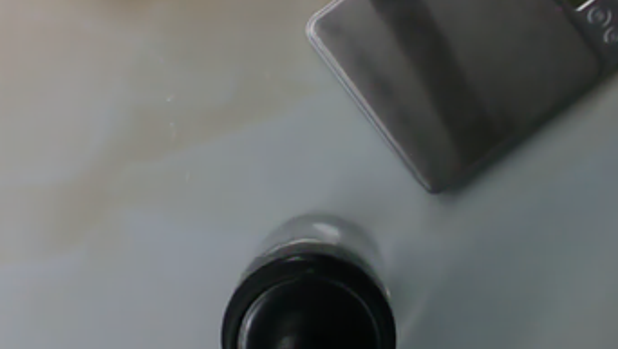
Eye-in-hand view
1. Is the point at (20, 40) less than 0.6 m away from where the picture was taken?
yep
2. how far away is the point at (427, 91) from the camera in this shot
That's 0.39 m.
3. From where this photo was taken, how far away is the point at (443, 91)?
I'd say 0.39 m.
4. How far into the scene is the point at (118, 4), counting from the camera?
0.41 m or so.
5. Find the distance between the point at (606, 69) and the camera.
It's 0.39 m away.
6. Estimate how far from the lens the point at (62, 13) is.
The camera is 0.41 m from the point at (62, 13).
